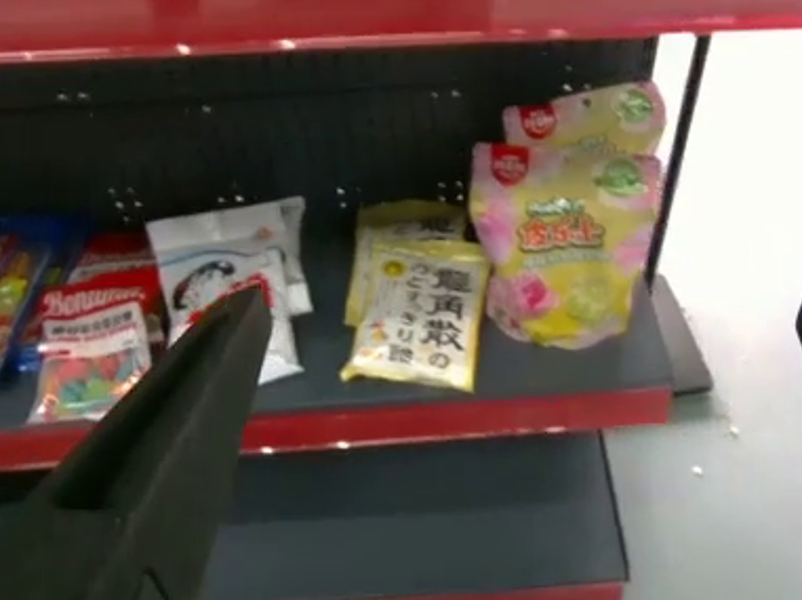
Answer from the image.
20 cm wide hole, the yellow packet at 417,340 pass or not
yes

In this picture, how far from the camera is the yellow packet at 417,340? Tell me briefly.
Close to 70.0 cm.

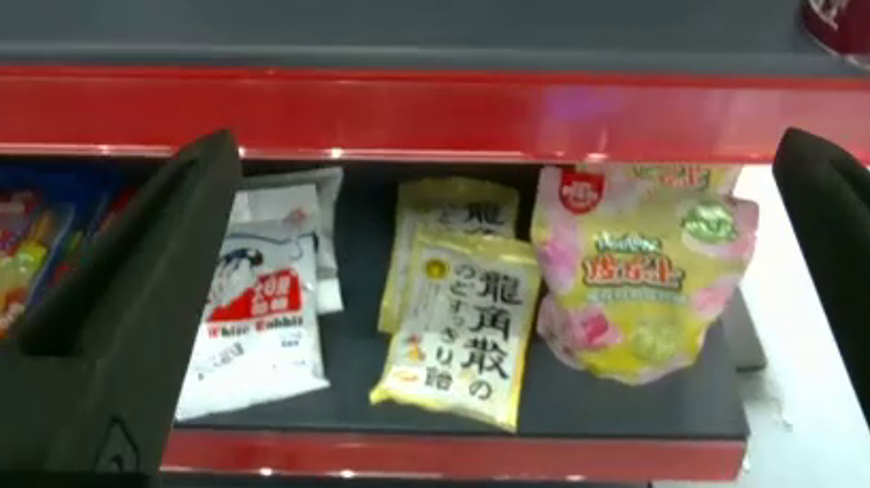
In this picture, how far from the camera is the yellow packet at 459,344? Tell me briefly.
Close to 64.3 cm.

